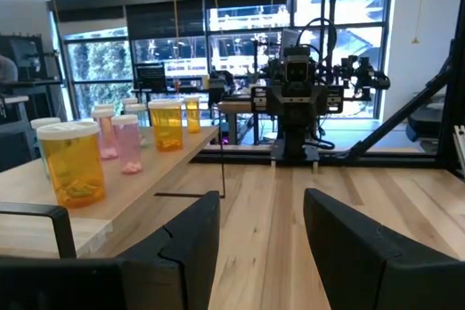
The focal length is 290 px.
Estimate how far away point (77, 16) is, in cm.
466.3
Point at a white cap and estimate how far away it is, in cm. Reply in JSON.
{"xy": [69, 130], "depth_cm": 22.4}
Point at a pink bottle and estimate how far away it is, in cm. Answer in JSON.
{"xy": [101, 115], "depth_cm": 34.6}
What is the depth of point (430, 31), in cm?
409.7
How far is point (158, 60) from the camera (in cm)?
464.2
